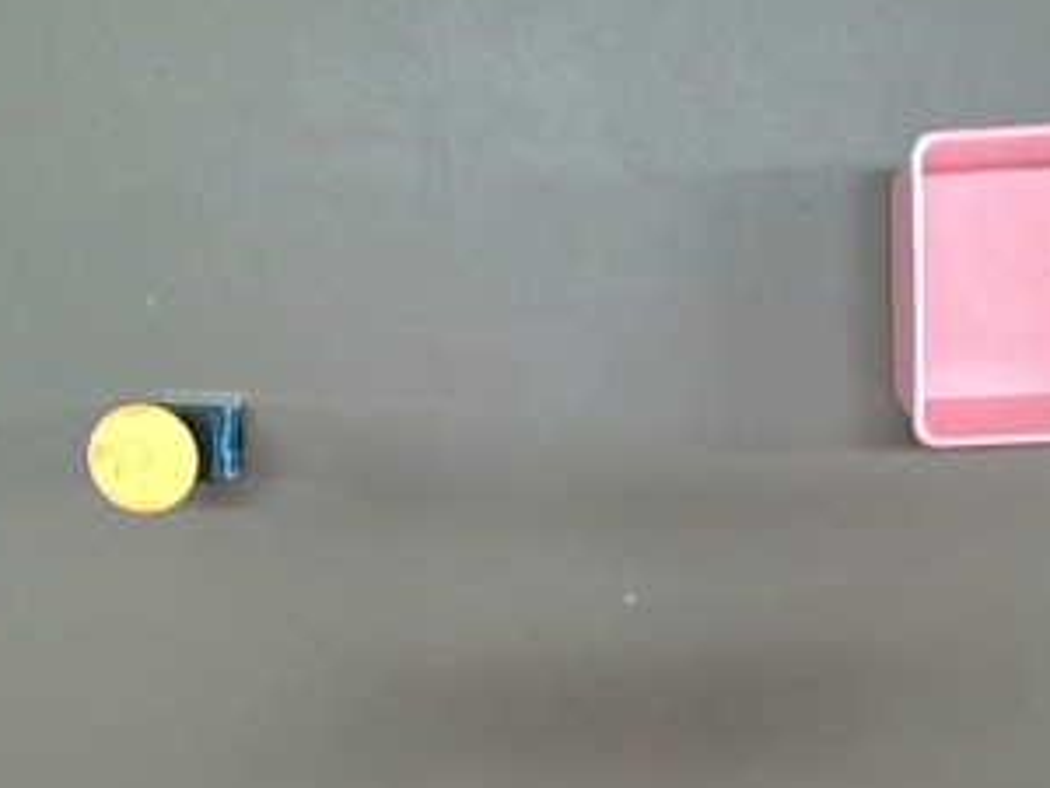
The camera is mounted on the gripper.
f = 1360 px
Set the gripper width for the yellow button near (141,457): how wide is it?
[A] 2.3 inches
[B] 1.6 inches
B
